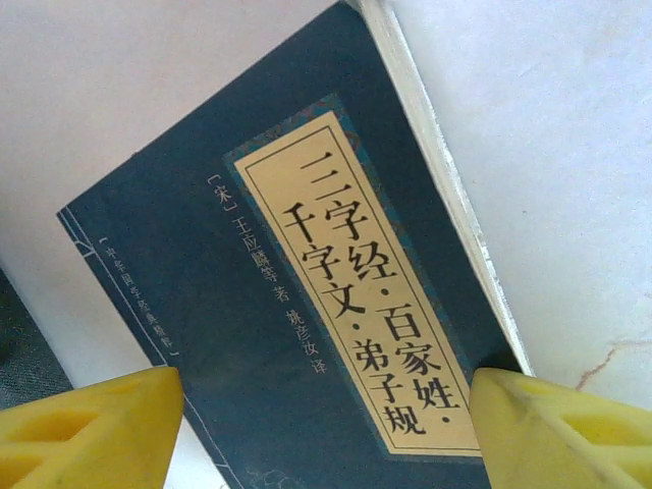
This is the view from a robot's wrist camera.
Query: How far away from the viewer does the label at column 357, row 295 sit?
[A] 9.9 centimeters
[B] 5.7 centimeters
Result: A
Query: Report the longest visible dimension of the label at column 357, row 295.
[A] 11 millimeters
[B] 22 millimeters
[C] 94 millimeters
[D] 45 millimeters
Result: C
